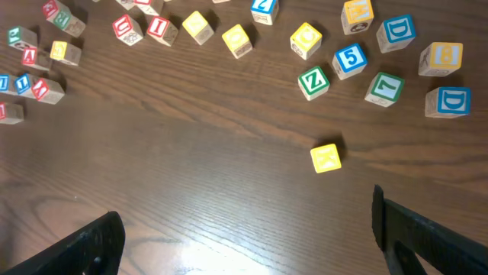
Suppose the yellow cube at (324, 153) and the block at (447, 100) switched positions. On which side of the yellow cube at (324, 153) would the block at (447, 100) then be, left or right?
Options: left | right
left
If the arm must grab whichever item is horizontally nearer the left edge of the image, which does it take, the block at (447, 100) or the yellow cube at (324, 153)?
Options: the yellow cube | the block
the yellow cube
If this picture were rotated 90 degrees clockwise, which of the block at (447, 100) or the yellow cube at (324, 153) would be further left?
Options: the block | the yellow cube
the yellow cube
